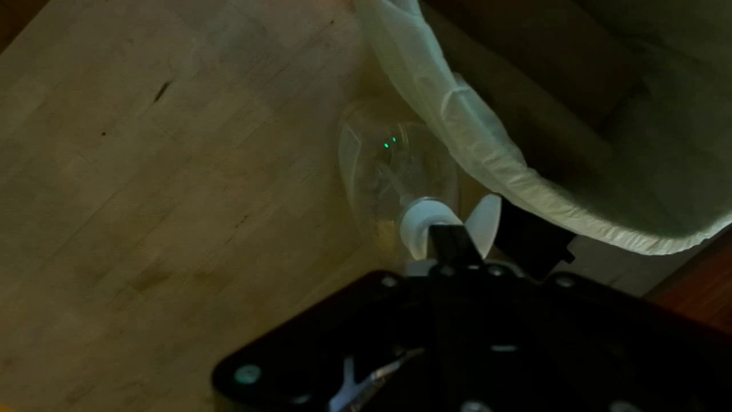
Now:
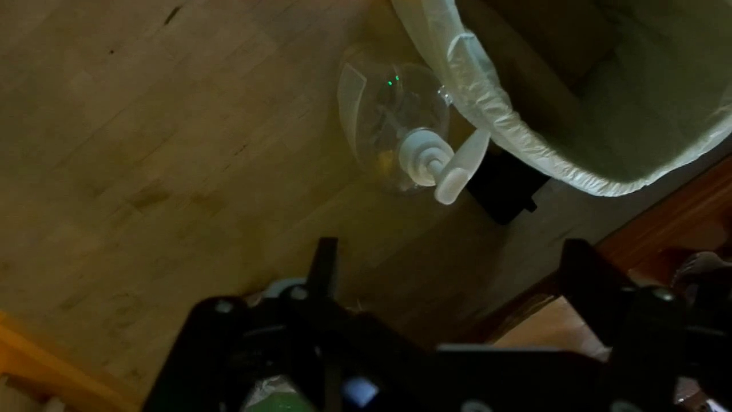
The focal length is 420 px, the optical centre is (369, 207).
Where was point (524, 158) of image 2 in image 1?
[549, 219]
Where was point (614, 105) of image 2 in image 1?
[652, 144]
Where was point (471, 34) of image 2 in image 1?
[467, 87]
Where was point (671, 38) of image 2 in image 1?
[712, 63]
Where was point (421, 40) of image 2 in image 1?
[411, 99]
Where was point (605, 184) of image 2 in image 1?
[654, 242]
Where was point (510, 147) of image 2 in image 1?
[530, 208]
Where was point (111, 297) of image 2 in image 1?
[118, 385]
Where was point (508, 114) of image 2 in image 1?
[522, 173]
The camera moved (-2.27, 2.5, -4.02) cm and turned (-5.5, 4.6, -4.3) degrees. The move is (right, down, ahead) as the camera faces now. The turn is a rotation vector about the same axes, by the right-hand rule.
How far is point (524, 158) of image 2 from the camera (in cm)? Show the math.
Same point in image 1: (549, 219)
Lens distortion: small
Corrected for the turn = (549, 219) rotated by (5.5, -4.6, 4.3) degrees = (511, 191)
Disparity in y = 191 − 158 = 33 px
Pixels from centre = 191 − 207 = -16 px
Depth = (focal length × move down − pixels from centre × move ahead) / disparity = (420 × 2.5 − (-16) × (-4.02)) / 33 = (1050 − 64.32) / 33 = 985.68 / 33 = 29.9 cm
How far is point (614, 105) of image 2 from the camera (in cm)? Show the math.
Same point in image 1: (652, 144)
Lens distortion: small
Corrected for the turn = (652, 144) rotated by (5.5, -4.6, 4.3) degrees = (615, 126)
Disparity in y = 126 − 105 = 21 px
Pixels from centre = 126 − 207 = -81 px
Depth = (focal length × move down − pixels from centre × move ahead) / disparity = (420 × 2.5 − (-81) × (-4.02)) / 21 = (1050 − 325.62) / 21 = 724.38 / 21 = 34.5 cm
